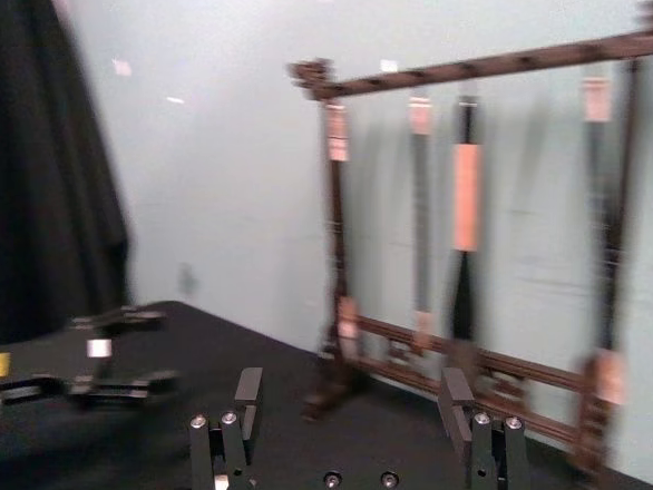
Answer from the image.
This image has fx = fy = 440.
I'm trying to figure out how much farther back pixel <353, 400> is than pixel <496, 221>. Any idea (millimetres)? Roughly is fine. Number only.

103

what is distance of pixel <461, 45> to the camera
(Unit: millimetres) Roughly is fine. Number only.

391

Quick one: depth of pixel <431, 22> (millimetres)? Roughly is fine. Number only.

406

How far off is pixel <629, 134> from whoever took this picture (millimetres)? Roughly is fine. Number only.

258

How far off is pixel <291, 231> from whoever took this picture (millimetres)? Roughly is fine. Number only.

600

What depth would a depth sensor at the camera report for pixel <510, 414> (millimetres)? Roughly is fine. Number only.

360

Estimate the real-world distance between pixel <496, 221> and pixel <629, 134>. (Unit: millimetres) Roughly is fine. Number only.

143

How far is pixel <353, 400> to pixel <461, 45> (millimetres)? Roughly is fine. Number only.

382

